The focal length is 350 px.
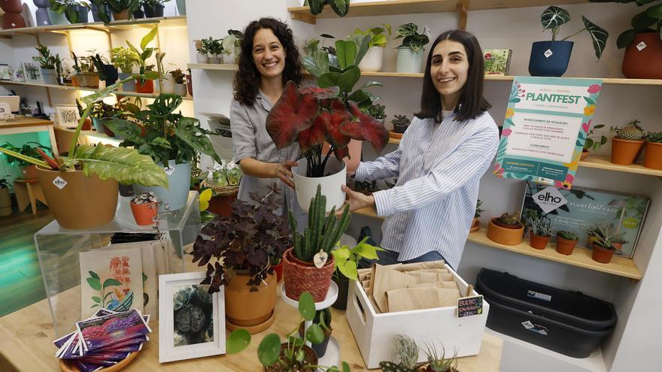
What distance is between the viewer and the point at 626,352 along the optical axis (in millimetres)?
1926

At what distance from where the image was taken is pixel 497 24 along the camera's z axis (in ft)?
6.83

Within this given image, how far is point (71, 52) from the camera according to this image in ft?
13.4

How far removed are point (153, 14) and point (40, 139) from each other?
120 inches

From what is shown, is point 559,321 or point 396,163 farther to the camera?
point 559,321

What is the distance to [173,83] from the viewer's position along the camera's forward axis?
126 inches

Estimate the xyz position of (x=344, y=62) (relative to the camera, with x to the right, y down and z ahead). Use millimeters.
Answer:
(40, -359, 1010)

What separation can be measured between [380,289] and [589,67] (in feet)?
6.03

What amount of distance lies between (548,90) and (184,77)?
9.61 feet

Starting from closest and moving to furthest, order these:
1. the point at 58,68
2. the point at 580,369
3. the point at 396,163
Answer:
1. the point at 396,163
2. the point at 580,369
3. the point at 58,68

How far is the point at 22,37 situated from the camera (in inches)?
198

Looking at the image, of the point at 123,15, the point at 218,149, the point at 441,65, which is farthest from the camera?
the point at 123,15

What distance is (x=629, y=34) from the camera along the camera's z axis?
1.68 meters

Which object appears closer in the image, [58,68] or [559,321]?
[559,321]

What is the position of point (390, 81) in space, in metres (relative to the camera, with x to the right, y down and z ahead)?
(0.43, -0.75, 2.48)

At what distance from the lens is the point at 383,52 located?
2416 mm

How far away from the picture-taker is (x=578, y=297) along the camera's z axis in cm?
222

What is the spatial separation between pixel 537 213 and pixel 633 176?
0.53 meters

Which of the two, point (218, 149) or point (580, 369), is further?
point (218, 149)

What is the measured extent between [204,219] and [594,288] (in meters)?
2.41

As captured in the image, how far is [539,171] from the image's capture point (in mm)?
2002

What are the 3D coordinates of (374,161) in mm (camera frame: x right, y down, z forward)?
(207, -115, 1663)

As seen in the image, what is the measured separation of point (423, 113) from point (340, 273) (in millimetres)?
818
